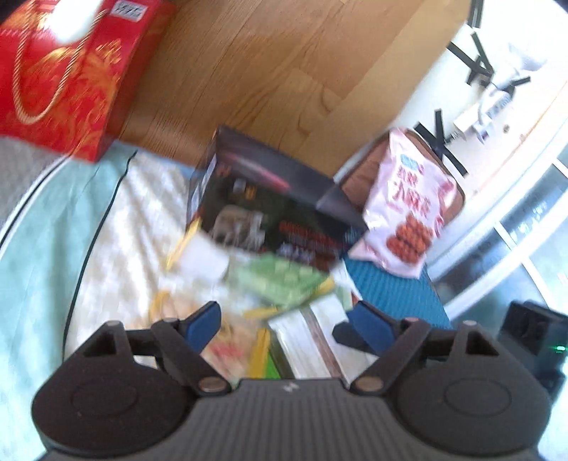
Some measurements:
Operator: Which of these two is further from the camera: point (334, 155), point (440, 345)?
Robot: Point (334, 155).
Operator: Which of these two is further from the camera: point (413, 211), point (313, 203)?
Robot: Point (413, 211).
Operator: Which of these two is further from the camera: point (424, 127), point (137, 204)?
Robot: Point (424, 127).
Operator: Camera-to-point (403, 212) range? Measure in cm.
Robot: 41 cm.
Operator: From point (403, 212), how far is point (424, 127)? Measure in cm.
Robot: 18 cm.
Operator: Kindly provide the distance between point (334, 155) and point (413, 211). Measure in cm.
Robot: 16 cm.
